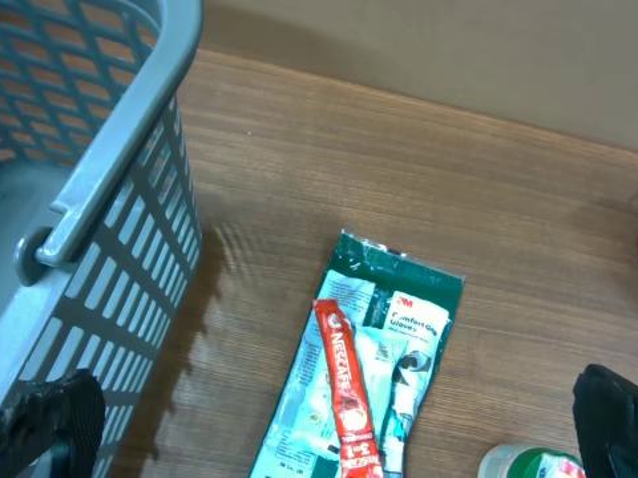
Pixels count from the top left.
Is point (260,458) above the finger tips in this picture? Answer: No.
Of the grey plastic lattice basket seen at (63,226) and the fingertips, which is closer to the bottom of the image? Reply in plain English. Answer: The fingertips are nearer the bottom of the image than the grey plastic lattice basket seen at (63,226).
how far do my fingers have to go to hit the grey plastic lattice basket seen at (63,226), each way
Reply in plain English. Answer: Go 10.4 centimetres left, 0.8 centimetres up and 7.2 centimetres forward.
